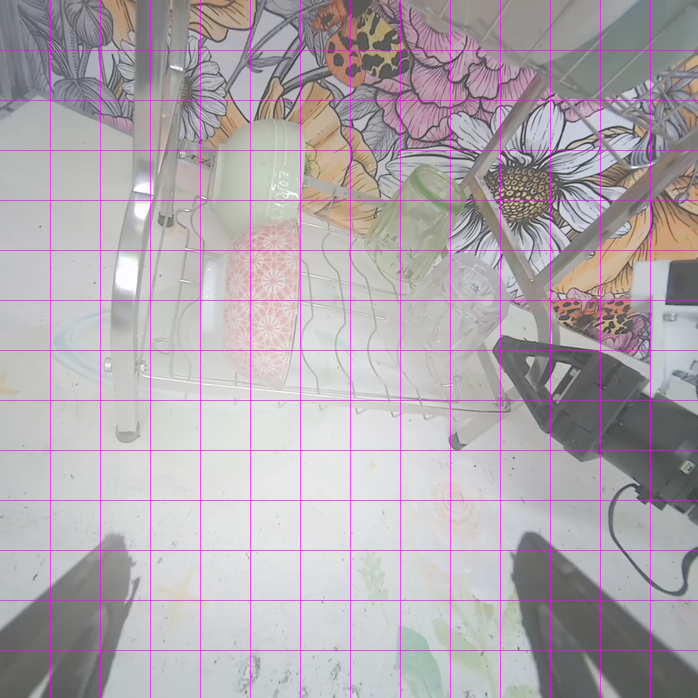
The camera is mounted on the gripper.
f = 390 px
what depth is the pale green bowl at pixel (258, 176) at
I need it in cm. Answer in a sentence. The camera is separated from the pale green bowl at pixel (258, 176) by 26.4 centimeters.
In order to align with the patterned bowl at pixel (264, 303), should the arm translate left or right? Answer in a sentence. The patterned bowl at pixel (264, 303) lies to the gripper's left.
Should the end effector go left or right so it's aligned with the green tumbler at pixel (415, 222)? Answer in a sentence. From the hand's current position, the green tumbler at pixel (415, 222) is to the right.
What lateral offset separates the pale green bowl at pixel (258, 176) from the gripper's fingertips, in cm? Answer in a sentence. In the left-right direction, the pale green bowl at pixel (258, 176) is displaced from the claw by 4.1 centimeters left.
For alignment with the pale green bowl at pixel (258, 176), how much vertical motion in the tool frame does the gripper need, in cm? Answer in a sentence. On the wrist cam picture, the pale green bowl at pixel (258, 176) is away from where the fingers aim, vertically, by 6.0 centimeters up.
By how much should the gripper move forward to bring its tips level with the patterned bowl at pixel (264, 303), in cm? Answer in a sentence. Along where the gripper points, the separation between its tips and the patterned bowl at pixel (264, 303) is 15.5 centimeters.
